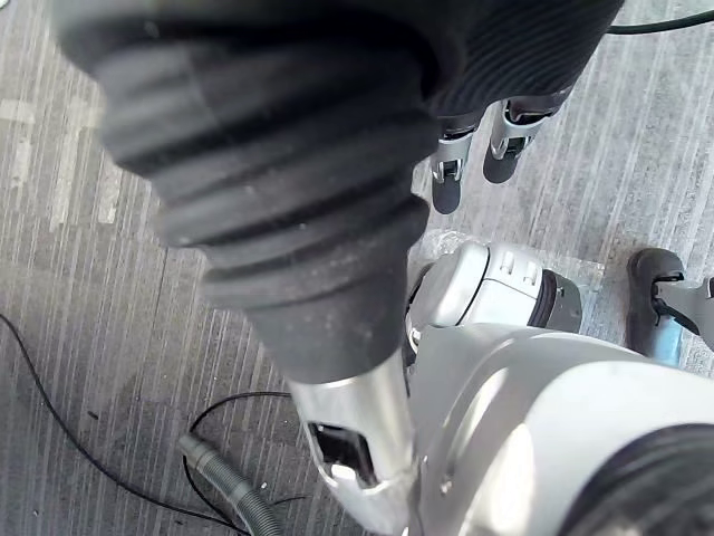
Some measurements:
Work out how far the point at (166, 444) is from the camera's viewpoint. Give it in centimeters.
It's 68.1 centimeters away.
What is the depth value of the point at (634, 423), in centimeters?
The point at (634, 423) sits about 7.6 centimeters away.
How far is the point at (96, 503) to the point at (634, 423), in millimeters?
approx 986 millimeters
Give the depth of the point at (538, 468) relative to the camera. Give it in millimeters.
That's 76 millimeters.
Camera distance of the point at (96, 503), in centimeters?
71.5 centimeters or so.
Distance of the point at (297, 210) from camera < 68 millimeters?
Yes.
